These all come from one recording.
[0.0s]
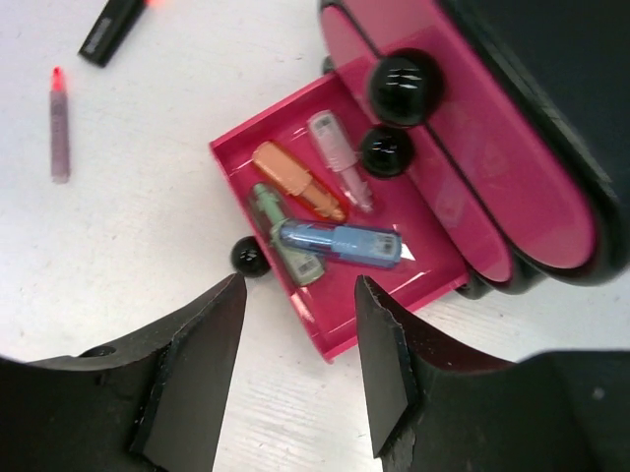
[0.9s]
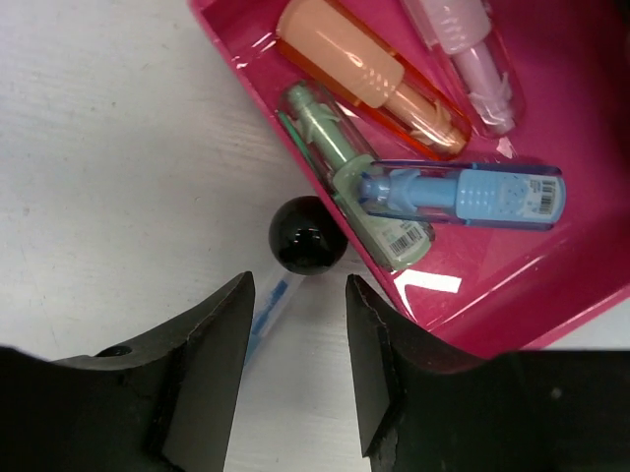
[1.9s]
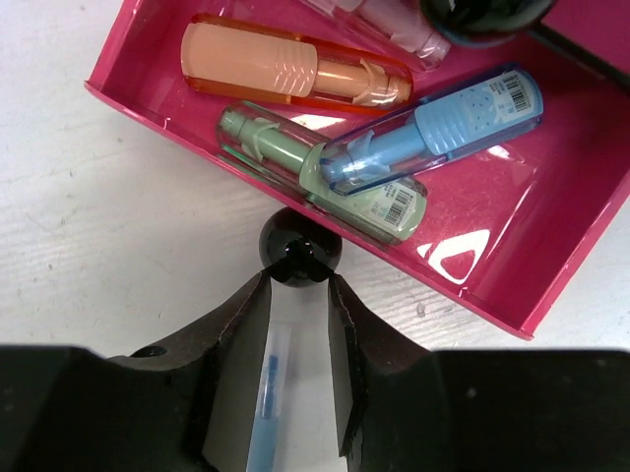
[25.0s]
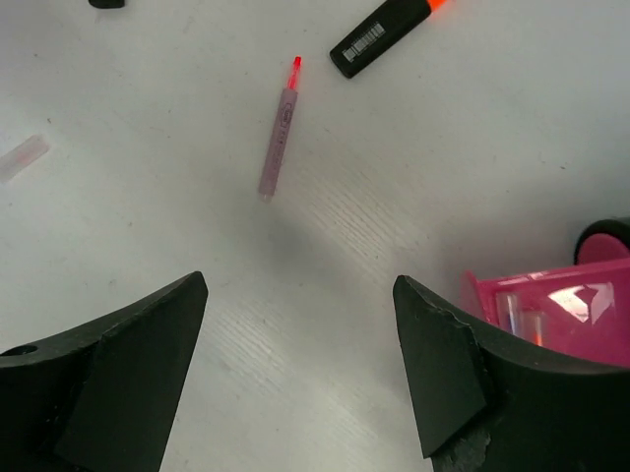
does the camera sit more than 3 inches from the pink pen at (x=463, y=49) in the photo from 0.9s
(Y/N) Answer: Y
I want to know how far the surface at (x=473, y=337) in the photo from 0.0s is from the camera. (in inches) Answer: 11.0 inches
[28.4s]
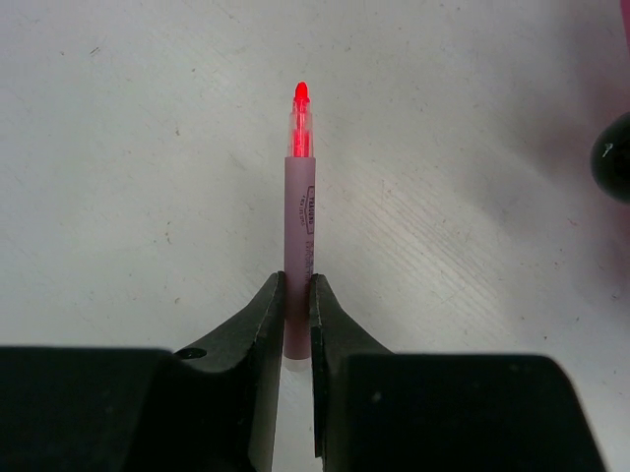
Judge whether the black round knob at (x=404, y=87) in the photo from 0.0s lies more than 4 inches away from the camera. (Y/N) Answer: Y
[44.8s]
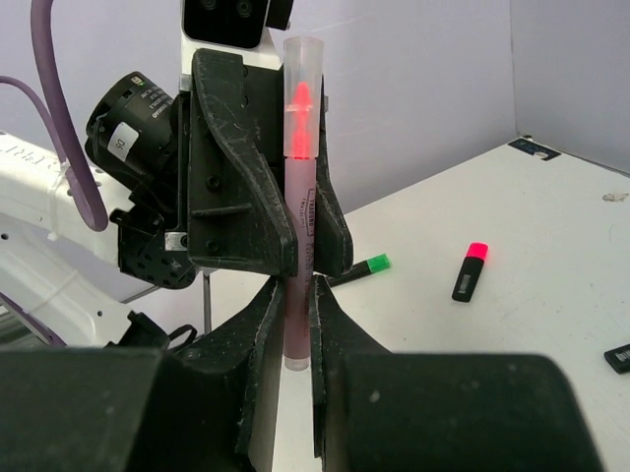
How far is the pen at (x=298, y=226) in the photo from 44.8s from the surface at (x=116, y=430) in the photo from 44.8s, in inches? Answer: 4.3 inches
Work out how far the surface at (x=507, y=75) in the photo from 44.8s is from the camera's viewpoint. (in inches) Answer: 29.9 inches
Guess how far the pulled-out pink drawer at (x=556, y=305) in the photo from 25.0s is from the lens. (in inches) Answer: 8.4 inches
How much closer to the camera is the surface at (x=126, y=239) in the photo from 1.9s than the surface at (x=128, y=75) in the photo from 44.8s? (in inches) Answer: 3.2 inches
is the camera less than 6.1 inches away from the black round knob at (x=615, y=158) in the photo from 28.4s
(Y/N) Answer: Y
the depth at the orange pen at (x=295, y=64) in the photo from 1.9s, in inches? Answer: 5.4 inches
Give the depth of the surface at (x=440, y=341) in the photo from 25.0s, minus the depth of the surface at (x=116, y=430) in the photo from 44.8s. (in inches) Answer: 2.6 inches
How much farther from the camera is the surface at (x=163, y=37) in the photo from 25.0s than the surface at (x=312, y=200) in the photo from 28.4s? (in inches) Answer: 5.6 inches
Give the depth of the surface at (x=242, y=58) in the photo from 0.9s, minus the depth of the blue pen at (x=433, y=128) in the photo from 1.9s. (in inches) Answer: 0.8 inches
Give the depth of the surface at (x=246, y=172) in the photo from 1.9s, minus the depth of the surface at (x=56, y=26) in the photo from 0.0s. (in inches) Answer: -8.0 inches
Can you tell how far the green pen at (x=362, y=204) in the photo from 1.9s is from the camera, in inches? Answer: 5.5 inches
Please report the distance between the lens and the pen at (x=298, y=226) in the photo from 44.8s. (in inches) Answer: 5.4 inches
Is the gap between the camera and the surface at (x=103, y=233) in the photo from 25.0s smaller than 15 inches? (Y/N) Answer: Y
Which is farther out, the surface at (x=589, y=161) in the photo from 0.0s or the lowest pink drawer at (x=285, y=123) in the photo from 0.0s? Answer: the lowest pink drawer at (x=285, y=123) in the photo from 0.0s
